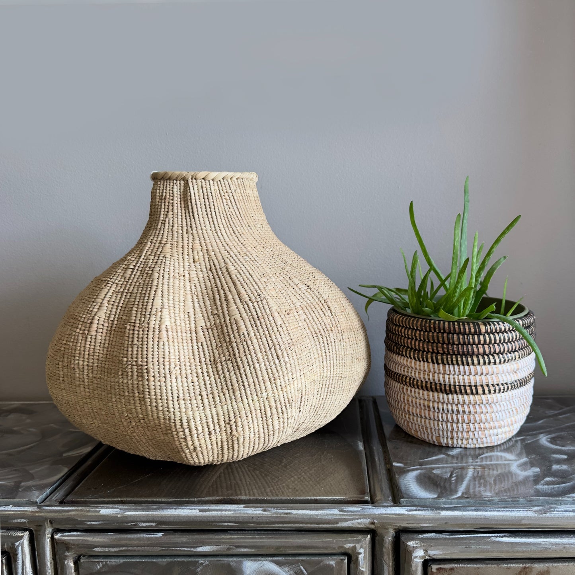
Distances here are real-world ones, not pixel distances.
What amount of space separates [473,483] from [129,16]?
80 cm

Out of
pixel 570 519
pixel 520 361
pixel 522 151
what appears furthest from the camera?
pixel 522 151

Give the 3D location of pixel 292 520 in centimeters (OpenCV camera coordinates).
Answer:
(1, 23, 49)

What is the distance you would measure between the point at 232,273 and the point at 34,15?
58cm

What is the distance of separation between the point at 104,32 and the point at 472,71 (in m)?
0.57

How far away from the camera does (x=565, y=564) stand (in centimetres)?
49

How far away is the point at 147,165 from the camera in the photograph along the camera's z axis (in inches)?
31.8

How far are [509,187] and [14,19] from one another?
82 cm

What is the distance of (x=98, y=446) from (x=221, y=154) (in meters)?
0.47

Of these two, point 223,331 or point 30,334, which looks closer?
point 223,331

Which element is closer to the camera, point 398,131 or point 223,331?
point 223,331

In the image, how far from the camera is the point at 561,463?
0.57 m

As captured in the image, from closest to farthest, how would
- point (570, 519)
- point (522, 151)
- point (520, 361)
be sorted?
1. point (570, 519)
2. point (520, 361)
3. point (522, 151)

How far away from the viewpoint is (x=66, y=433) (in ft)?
2.29

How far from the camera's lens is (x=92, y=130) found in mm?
804

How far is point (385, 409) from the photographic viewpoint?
2.47 ft

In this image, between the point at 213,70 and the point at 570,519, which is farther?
the point at 213,70

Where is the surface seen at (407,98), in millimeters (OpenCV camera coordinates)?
(185, -292, 771)

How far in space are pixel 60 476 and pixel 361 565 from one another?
344mm

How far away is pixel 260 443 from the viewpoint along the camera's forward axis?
21.0 inches

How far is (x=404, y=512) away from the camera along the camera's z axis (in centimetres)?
49

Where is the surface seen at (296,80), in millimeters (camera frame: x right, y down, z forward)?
(14, -320, 774)

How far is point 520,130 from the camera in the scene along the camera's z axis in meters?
0.77
